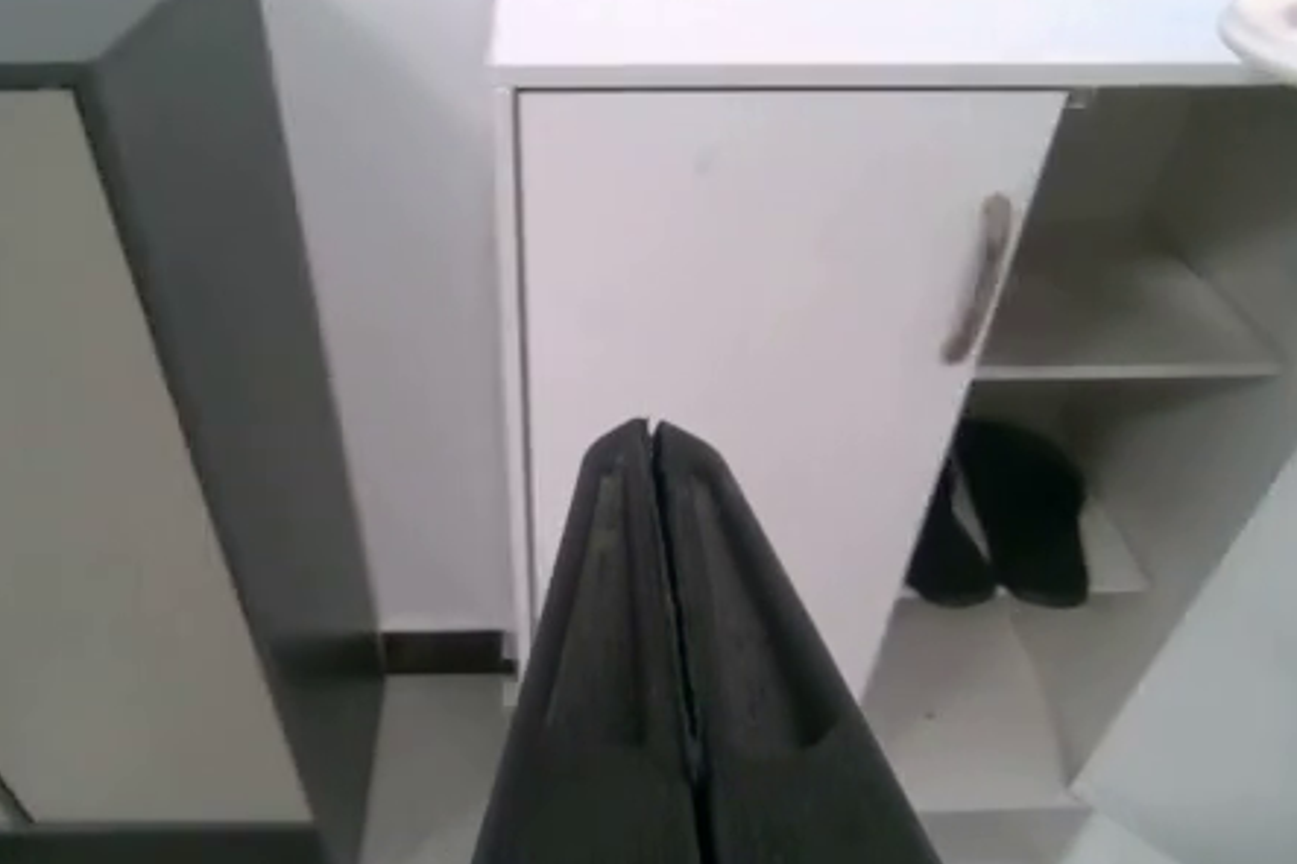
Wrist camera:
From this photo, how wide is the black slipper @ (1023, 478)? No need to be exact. Around 9 cm across.
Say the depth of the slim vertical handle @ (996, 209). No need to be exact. About 46 cm.
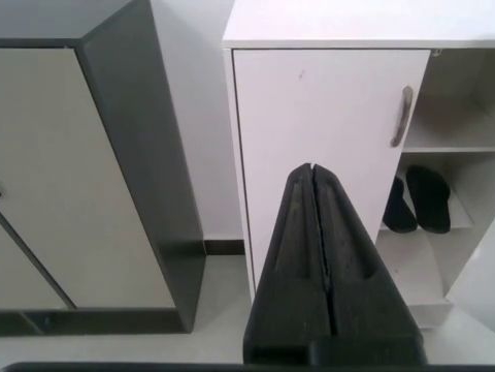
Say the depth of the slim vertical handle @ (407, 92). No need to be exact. About 45 cm.
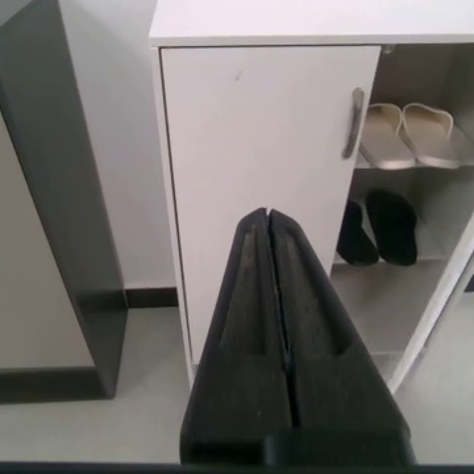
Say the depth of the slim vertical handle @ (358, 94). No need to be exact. About 52 cm.
